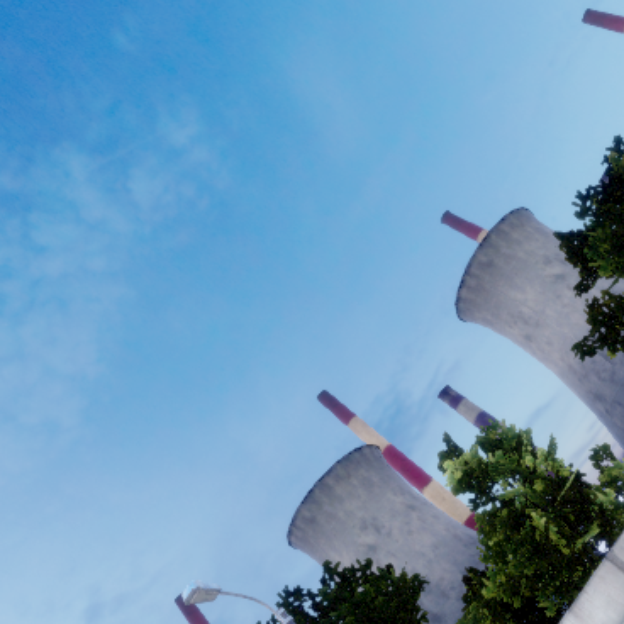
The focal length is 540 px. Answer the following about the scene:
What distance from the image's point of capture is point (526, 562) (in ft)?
42.6

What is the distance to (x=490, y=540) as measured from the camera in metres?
15.4

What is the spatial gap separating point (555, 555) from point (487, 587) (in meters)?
3.70

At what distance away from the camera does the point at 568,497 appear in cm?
1423

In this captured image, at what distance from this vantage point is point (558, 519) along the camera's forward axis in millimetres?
12971

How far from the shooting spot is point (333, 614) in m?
17.1

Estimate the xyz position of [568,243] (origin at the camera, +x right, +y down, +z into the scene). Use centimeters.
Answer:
(861, -229, 1716)

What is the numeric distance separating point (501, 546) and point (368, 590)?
574 centimetres

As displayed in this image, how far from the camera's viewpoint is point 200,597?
13015 mm

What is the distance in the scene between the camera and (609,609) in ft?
37.7

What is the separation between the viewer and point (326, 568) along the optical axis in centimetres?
1919

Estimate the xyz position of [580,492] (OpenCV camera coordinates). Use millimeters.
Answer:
(7327, 4880, 13968)

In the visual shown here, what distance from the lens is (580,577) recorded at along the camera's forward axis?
13.1 meters

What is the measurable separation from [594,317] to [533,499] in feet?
19.3

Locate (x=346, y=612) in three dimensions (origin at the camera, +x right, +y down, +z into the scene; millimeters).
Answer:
(1130, 8826, 15955)
